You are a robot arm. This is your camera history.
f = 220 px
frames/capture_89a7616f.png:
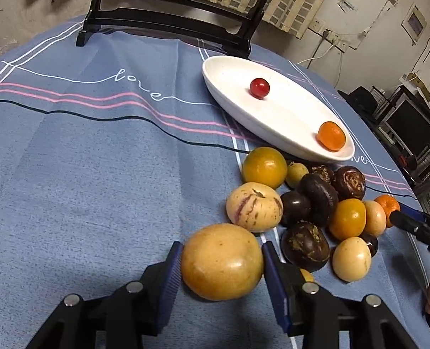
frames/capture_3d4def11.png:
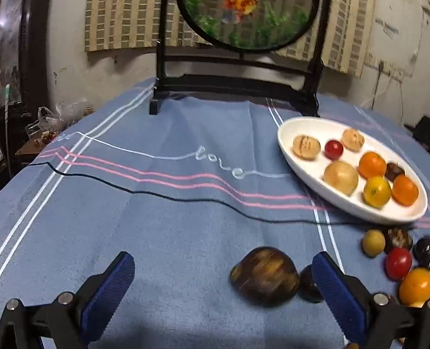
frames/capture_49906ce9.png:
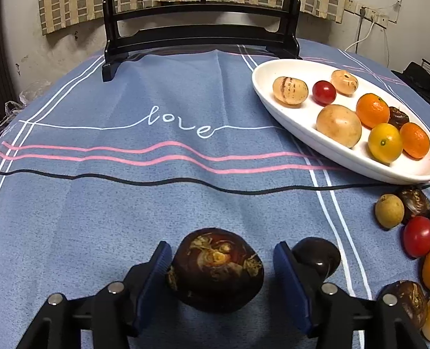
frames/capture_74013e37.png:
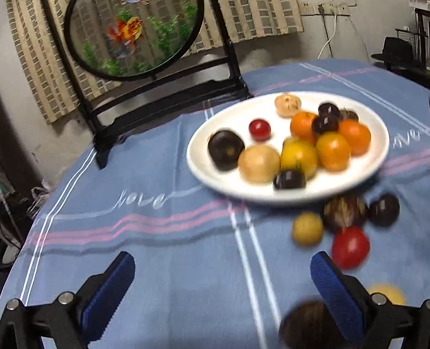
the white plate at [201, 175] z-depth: 8.8 in
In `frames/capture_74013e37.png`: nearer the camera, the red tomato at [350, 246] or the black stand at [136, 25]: the red tomato
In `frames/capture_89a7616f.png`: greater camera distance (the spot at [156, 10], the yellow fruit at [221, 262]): the spot at [156, 10]
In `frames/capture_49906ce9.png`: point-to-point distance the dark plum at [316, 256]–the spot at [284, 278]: 0.8 in
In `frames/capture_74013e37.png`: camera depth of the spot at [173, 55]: 16.0 in
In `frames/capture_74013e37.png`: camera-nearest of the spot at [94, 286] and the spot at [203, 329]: the spot at [94, 286]
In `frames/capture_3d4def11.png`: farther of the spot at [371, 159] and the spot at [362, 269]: the spot at [371, 159]
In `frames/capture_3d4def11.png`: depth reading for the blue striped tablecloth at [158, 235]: 6.9 in
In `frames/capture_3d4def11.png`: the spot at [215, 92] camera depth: 18.1 in
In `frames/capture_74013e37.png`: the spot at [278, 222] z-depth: 7.5 in
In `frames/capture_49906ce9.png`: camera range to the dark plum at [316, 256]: 3.8 in
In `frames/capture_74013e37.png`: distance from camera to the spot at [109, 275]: 3.1 in
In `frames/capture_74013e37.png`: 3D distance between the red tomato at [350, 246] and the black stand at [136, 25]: 19.5 in
